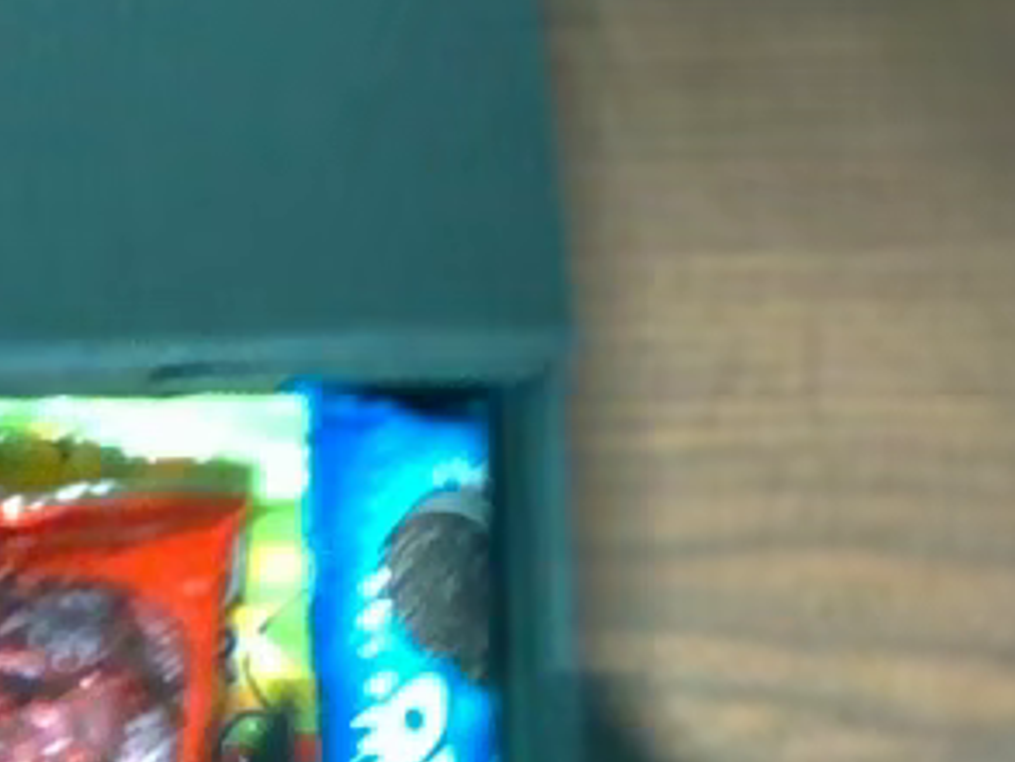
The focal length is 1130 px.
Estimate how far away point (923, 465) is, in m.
0.285
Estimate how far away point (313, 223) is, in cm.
21.9
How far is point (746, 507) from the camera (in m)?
0.284
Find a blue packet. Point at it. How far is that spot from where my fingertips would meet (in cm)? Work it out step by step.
Where the fingertips would meet: pixel (420, 761), depth ≈ 9.5 cm
Blue packet: pixel (400, 458), depth ≈ 23.9 cm
Forward = object depth - fingertip depth = 23.9 - 9.5 = 14.4 cm
Right of the fingertips ≈ -0.5 cm
Down from the fingertips ≈ -1.1 cm
Straight-line distance = √(forward² + right² + down²) = √(14.4² + (-0.5)² + (-1.1)²) = 14.5 cm
